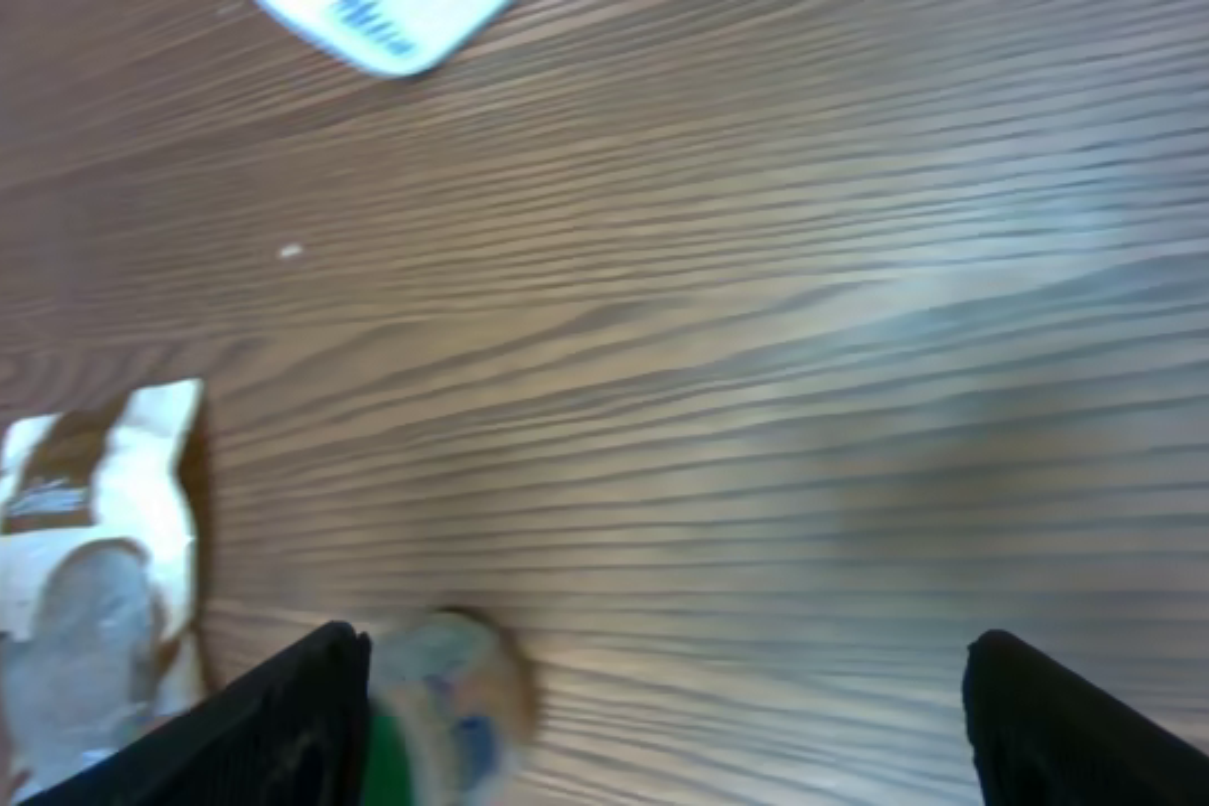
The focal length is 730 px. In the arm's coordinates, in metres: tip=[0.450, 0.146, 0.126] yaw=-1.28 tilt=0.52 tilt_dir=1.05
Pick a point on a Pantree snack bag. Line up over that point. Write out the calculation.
Pantree snack bag: at (88, 522)
Spot straight below the gripper: (848, 493)
Error right in the picture ≈ -0.325 m
Error up in the picture ≈ -0.035 m
Picture right, in the arm's axes = (cos(yaw), sin(yaw)) = (cos(-1.28), sin(-1.28)) = (0.287, -0.958)
Picture up, in the arm's axes = (-sin(yaw), cos(yaw)) = (0.958, 0.287)
Move = error right × picture right + error up × picture up = -0.325 × (0.287, -0.958) + (-0.035) × (0.958, 0.287) = (-0.127, 0.301) m
New position = tip + move = (0.450, 0.146) + (-0.127, 0.301) = (0.323, 0.447) m
Length of the move = √((-0.127)² + 0.301²) = 0.327 m
Lined up already (within 0.02 m)? 0.327 ≥ 0.02, so no
